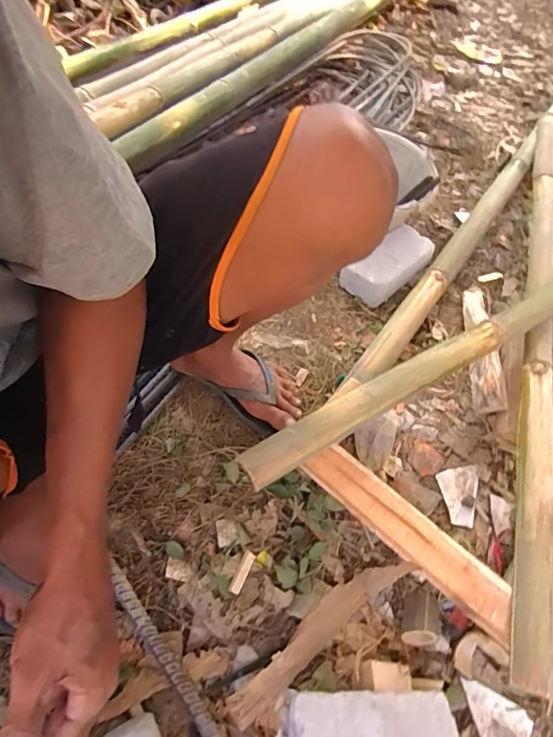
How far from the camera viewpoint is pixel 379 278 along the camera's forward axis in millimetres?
915

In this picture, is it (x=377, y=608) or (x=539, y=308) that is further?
(x=539, y=308)

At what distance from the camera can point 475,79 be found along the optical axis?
163.4 centimetres

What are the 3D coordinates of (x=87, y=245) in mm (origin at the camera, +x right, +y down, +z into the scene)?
(-96, -63, 228)

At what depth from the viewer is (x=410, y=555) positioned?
583 mm

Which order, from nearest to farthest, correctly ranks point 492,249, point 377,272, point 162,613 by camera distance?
point 162,613
point 377,272
point 492,249

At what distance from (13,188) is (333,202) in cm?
22.1

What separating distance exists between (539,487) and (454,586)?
0.664ft

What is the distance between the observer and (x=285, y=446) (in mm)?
583

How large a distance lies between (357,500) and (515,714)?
0.326 m

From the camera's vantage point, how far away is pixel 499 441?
76.8 centimetres

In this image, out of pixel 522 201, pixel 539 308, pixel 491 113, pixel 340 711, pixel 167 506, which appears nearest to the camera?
pixel 340 711

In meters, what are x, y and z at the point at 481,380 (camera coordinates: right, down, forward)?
(0.389, 0.023, 0.825)

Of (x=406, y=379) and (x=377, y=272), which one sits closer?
(x=406, y=379)

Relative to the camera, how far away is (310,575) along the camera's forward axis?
0.618m

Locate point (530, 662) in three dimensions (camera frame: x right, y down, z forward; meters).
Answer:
(0.296, 0.344, 0.500)

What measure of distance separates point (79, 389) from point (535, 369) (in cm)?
74.0

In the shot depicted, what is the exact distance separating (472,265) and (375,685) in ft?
2.956

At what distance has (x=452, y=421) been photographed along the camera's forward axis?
79.9 centimetres

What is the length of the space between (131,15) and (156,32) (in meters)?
0.153

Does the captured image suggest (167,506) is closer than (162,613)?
No

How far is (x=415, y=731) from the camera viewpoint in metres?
0.457

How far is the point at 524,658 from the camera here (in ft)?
1.658
